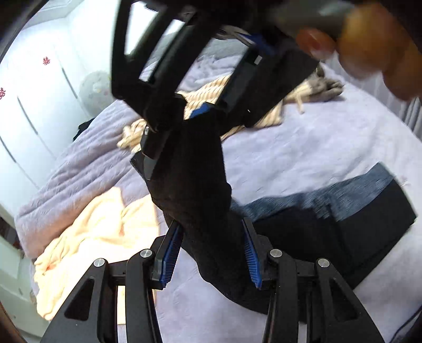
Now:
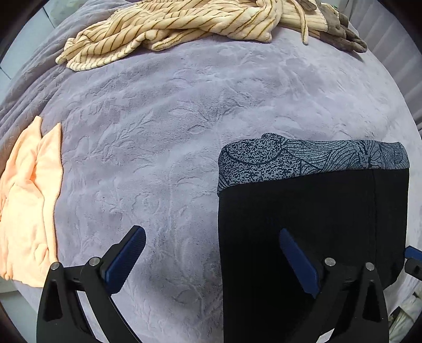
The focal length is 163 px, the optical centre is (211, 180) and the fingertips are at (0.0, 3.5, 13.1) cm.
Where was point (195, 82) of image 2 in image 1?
[250, 164]
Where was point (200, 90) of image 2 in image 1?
[254, 168]
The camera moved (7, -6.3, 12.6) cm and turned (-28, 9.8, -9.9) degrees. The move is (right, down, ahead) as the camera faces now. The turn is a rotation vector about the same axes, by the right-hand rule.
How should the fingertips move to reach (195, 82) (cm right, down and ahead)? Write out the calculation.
Same point in image 1: (250, 164)
Lens distortion: too large to triangulate
Depth by eye: about 18.8 cm
Right of the camera: about -2.1 cm
Down from the camera: about -13.0 cm
Offset = (right, down, depth) - fingertips = (-2.1, -13.0, 18.8) - (0.0, 3.5, 13.1) = (-2.1, -16.5, 5.7) cm
Is that point where the fingertips would close? no
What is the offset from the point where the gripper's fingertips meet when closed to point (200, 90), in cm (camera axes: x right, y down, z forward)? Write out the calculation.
Same point in image 1: (254, 168)
Lens distortion: too large to triangulate
Depth by eye: about 18.4 cm
Right of the camera: about -1.3 cm
Down from the camera: about -11.4 cm
Offset = (right, down, depth) - fingertips = (-1.3, -11.4, 18.4) - (0.0, 3.5, 13.1) = (-1.3, -14.9, 5.3) cm
Is that point where the fingertips would close? no
